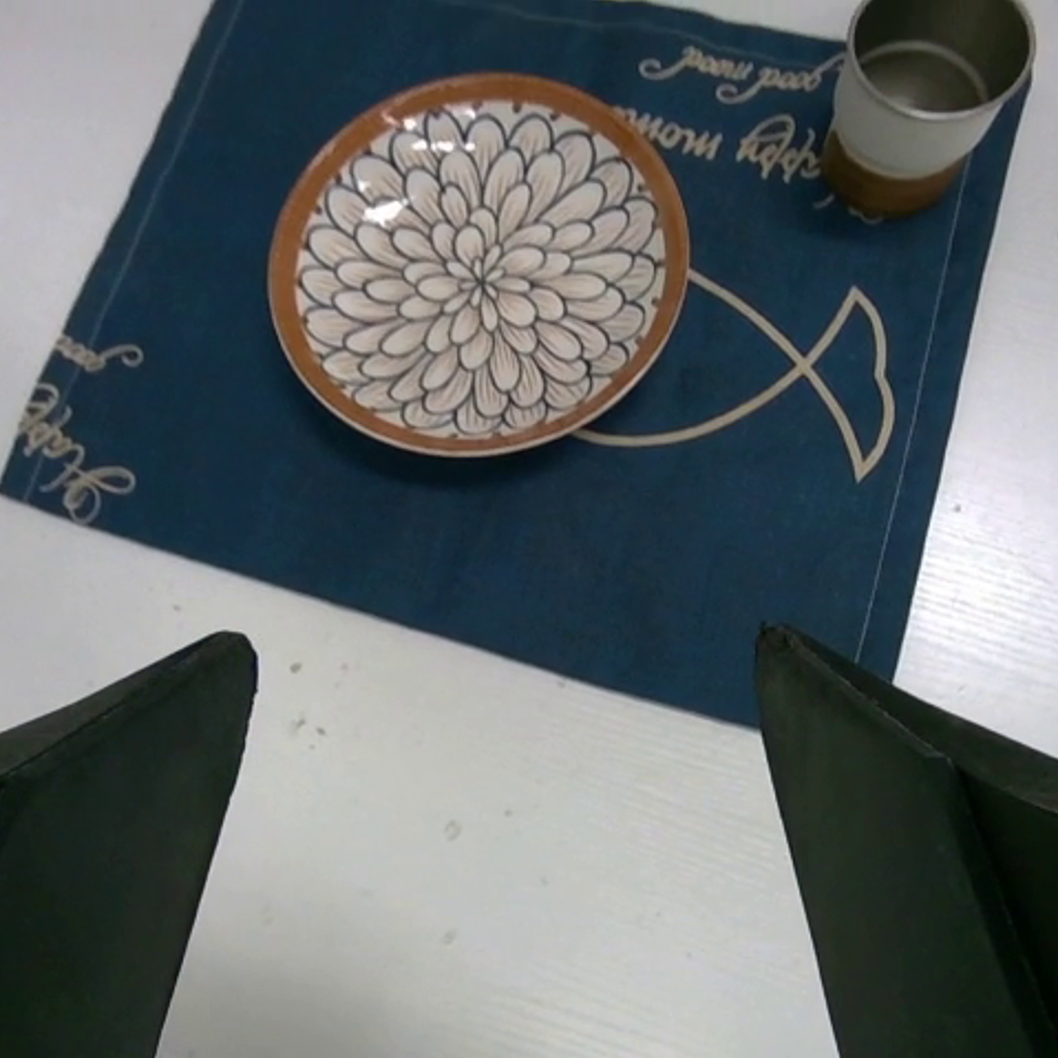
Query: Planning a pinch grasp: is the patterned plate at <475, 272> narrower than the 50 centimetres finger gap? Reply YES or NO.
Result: YES.
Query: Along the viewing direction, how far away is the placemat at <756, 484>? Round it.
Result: 42 centimetres.
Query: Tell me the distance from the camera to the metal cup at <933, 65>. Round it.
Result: 42 centimetres.
